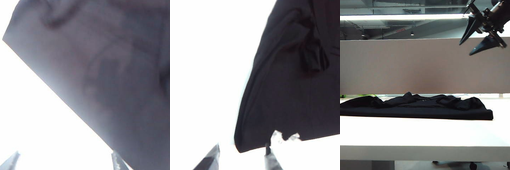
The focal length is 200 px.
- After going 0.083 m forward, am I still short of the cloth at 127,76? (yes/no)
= yes
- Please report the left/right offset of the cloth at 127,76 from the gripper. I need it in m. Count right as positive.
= 0.066
